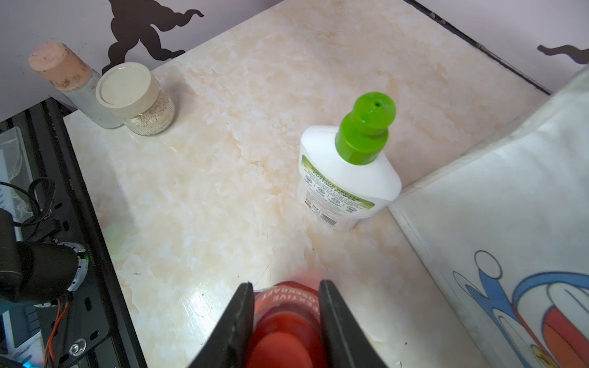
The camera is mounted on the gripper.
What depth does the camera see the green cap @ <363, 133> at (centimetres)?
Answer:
12.0 centimetres
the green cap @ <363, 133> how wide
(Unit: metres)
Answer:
0.030 metres
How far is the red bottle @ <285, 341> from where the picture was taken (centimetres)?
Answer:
6.6 centimetres
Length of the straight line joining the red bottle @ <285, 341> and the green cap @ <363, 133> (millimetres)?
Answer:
101 millimetres
